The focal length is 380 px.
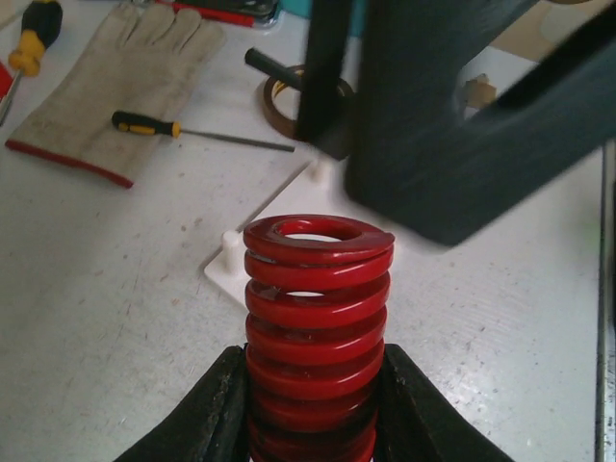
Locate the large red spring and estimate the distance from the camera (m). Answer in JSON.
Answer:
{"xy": [319, 307], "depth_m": 0.074}

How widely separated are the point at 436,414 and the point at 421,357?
0.272 meters

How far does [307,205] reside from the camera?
355 millimetres

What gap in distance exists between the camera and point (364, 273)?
7.5 cm

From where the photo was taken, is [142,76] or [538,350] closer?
[538,350]

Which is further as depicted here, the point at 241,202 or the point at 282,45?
the point at 282,45

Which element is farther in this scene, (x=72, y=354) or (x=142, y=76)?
(x=142, y=76)

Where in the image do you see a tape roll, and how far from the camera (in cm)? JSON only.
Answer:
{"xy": [285, 95], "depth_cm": 42.1}

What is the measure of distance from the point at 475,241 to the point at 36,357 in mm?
391

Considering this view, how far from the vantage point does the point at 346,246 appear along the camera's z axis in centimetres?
7.5

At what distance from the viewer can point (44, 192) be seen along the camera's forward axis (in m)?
0.342

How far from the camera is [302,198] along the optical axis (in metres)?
0.358

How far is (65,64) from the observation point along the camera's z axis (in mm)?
408

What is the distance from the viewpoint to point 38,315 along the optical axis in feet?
0.960

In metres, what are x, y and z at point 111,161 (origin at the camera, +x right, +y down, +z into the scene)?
(-0.186, -0.068, 0.342)

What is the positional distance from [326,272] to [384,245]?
0.58 inches

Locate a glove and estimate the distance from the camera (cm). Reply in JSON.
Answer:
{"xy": [115, 87], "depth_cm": 38.9}

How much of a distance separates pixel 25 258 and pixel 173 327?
0.464ft

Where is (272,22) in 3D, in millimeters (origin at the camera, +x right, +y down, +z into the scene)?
(-54, -276, 482)

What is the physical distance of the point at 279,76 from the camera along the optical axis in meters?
0.350
